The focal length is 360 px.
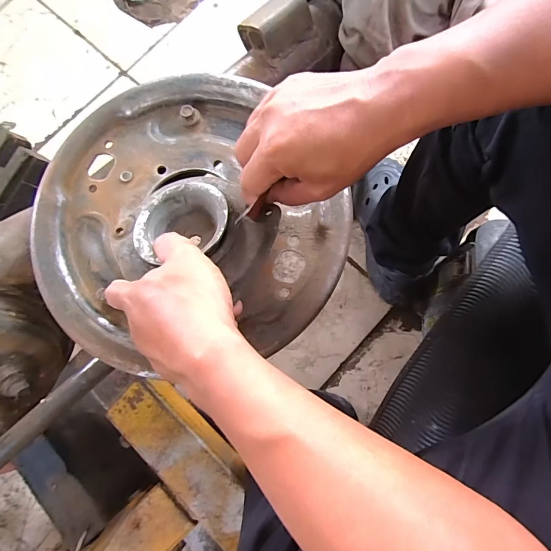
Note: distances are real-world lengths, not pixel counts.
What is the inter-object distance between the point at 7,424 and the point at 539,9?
0.545 metres

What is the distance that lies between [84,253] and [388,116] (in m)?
0.292

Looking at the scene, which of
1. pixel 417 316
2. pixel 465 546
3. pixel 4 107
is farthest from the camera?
pixel 4 107

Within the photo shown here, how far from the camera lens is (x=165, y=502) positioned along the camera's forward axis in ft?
1.503

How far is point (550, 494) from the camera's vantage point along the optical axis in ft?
0.706

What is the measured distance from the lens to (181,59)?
2.662 ft

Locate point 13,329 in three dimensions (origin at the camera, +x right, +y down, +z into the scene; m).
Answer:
(-0.254, 0.052, 0.345)

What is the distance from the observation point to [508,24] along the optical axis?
19.4 centimetres

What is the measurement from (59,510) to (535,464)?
0.547 m

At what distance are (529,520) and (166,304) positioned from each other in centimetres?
25.3

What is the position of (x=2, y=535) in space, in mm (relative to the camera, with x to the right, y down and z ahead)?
(-453, 431, 589)

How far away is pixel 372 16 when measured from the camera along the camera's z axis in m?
0.382

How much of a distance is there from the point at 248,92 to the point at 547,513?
0.402 m

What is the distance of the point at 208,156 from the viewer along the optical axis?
0.357 m

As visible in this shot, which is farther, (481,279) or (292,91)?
(481,279)

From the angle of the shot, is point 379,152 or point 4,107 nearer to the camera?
point 379,152

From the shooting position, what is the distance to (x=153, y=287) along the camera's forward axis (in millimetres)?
235

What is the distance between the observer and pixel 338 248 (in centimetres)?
31.9

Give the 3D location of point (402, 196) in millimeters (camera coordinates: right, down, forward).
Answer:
(172, -108, 483)

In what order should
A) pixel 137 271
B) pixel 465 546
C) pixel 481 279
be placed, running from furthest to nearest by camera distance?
pixel 481 279, pixel 137 271, pixel 465 546

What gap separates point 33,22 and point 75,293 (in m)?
0.872

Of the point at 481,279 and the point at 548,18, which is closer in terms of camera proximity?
the point at 548,18

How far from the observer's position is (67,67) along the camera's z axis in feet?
2.637
